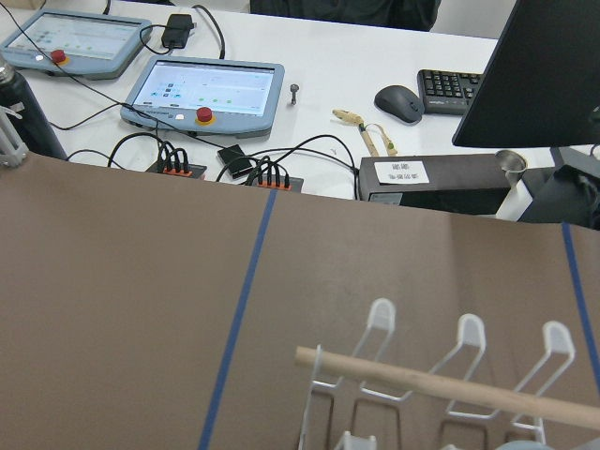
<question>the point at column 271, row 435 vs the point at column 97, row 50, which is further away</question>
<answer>the point at column 97, row 50</answer>
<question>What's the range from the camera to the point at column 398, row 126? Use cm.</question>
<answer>about 87.2 cm</answer>
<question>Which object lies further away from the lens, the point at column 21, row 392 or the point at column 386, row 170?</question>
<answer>the point at column 386, row 170</answer>
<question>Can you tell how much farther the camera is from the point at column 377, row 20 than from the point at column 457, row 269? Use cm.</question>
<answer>about 70.3 cm</answer>
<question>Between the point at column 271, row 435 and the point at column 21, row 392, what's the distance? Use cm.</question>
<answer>about 26.1 cm</answer>
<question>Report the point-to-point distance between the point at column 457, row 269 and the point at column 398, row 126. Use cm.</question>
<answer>about 41.4 cm</answer>
